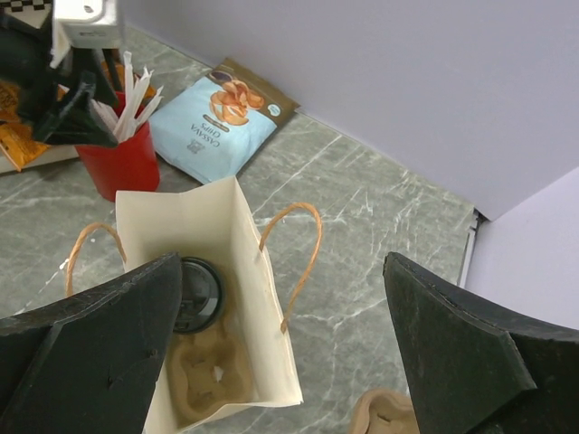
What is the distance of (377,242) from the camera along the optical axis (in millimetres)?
671

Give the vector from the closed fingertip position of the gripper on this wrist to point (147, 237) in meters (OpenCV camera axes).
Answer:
(-0.154, 0.006, 0.231)

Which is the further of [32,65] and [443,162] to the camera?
[443,162]

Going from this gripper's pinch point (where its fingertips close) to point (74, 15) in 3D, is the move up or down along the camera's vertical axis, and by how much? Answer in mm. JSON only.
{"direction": "up", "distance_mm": 173}

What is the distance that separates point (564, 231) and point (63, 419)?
658 millimetres

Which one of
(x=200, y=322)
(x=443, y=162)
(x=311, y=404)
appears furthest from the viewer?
(x=443, y=162)

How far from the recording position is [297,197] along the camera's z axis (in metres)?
0.680

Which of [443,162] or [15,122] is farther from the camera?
[443,162]

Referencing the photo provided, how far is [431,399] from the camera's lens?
0.098 m

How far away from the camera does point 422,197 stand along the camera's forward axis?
0.744 m

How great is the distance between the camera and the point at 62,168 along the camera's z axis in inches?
23.93

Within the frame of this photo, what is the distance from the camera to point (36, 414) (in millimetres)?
69

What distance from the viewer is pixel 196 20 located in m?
0.737

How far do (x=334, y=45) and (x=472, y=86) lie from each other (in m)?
0.249

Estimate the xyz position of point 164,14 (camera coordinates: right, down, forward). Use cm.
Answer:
(-28.7, -43.5, 76.6)

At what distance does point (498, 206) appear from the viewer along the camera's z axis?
735mm

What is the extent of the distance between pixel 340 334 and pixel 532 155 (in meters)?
0.453

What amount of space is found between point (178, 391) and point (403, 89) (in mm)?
597

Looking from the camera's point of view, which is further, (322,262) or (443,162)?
(443,162)

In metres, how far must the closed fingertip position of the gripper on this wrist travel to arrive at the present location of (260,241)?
0.188

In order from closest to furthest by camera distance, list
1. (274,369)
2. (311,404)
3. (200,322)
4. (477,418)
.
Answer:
1. (477,418)
2. (274,369)
3. (200,322)
4. (311,404)

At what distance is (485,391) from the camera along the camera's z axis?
7.0cm

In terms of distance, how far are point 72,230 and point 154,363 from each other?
54.1 centimetres

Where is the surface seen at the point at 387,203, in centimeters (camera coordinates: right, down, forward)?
(18.4, -2.2, 71.8)

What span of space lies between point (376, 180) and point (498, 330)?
0.690 m

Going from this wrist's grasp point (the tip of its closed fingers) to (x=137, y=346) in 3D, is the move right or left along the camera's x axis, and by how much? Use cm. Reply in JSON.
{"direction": "left", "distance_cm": 4.3}

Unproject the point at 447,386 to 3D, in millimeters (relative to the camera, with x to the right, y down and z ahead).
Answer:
(38, 43, 88)
